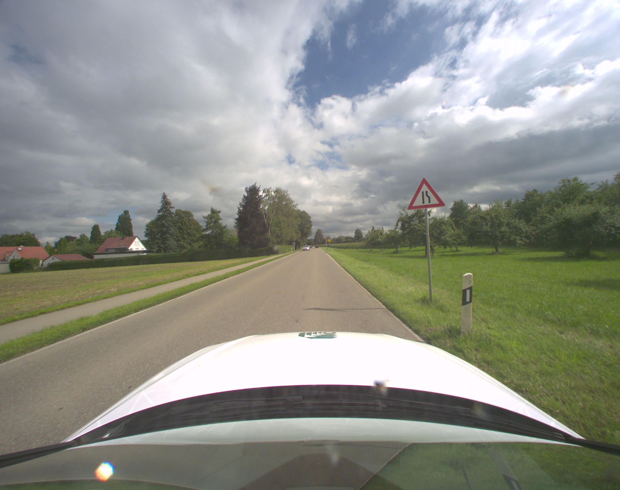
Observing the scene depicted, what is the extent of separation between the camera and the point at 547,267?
1339 centimetres

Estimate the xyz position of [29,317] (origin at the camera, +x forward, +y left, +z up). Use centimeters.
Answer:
(819, 1006, -258)

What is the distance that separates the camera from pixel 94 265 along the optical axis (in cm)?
7052

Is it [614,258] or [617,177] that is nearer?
[614,258]

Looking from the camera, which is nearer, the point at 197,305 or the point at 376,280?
the point at 197,305

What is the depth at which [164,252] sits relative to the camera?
75957mm

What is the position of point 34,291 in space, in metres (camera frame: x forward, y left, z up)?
(19.32, 23.30, -3.92)

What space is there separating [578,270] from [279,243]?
67.8 meters

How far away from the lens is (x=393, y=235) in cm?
3796

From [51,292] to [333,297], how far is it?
23786 mm

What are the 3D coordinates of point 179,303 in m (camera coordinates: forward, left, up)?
(6.53, 3.80, -1.68)

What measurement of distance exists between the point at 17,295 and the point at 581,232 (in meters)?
45.1

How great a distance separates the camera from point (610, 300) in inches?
201

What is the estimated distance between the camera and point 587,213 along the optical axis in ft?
63.4

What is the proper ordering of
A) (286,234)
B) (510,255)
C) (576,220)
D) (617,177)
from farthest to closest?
(286,234) > (617,177) > (510,255) > (576,220)

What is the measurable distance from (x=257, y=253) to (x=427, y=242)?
151ft

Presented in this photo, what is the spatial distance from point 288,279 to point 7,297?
21.7 metres

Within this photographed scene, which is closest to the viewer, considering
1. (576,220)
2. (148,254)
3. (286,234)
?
(576,220)

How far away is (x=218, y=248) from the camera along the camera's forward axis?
69.5 meters

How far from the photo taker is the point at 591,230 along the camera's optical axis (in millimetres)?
18706

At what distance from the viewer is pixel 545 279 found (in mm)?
9703

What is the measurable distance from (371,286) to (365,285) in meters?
0.39

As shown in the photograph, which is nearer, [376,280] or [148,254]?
[376,280]
